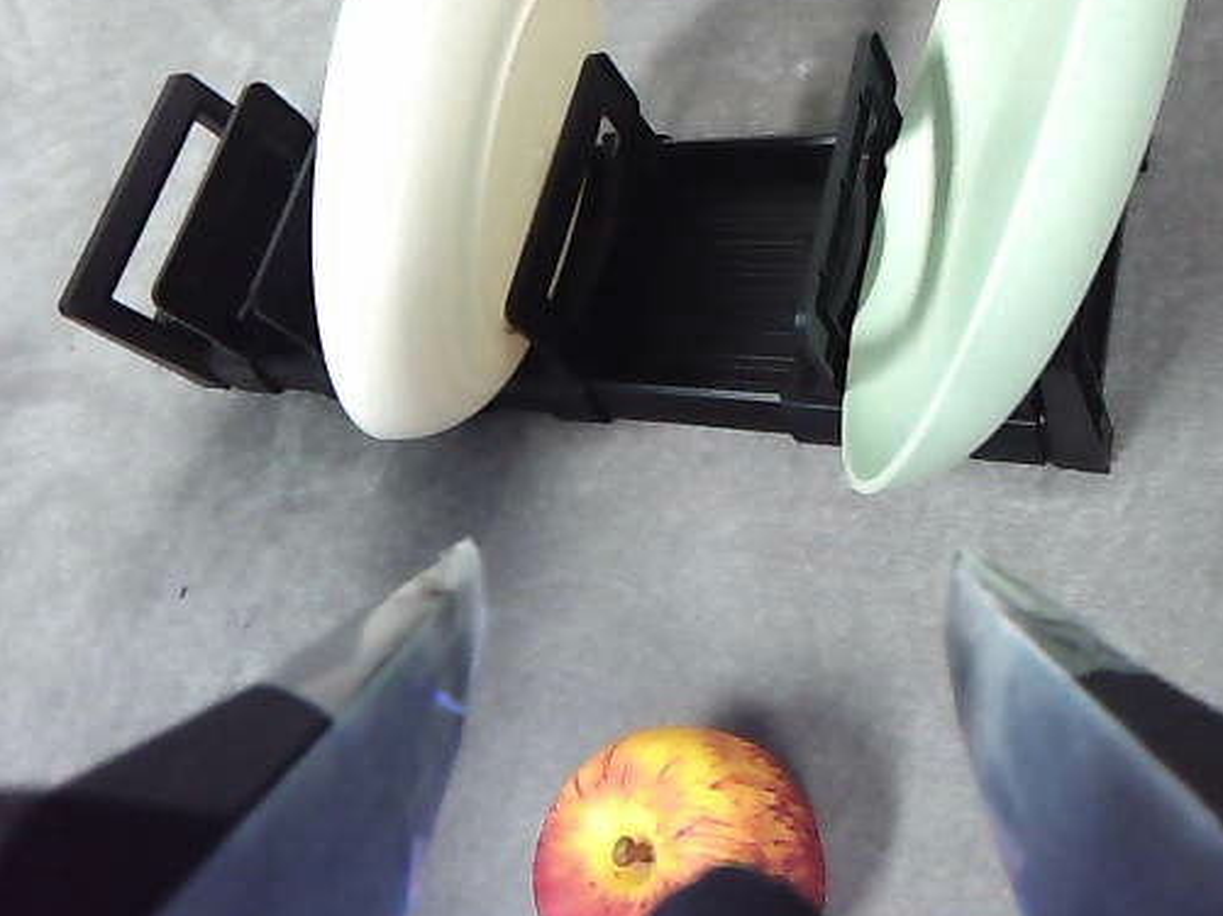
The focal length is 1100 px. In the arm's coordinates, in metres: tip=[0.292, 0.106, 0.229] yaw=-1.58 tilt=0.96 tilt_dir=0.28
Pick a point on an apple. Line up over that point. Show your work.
Apple: pixel (677, 802)
Where the gripper would land: (1013, 867)
Gap right in the image ≈ -0.071 m
Gap up in the image ≈ 0.010 m
Image right, in the arm's axes = (cos(yaw), sin(yaw)) = (cos(-1.58), sin(-1.58)) = (-0.009, -1.000)
Image up, in the arm's axes = (-sin(yaw), cos(yaw)) = (1.000, -0.009)
Move = gap right × image right + gap up × image up = -0.071 × (-0.009, -1.000) + 0.010 × (1.000, -0.009) = (0.011, 0.071) m
Goal = tip + move = (0.292, 0.106) + (0.011, 0.071) = (0.303, 0.177) m
Length of the move = √(0.011² + 0.071²) = 0.072 m
Lined up already (within 0.02 m)? 0.072 ≥ 0.02, so no
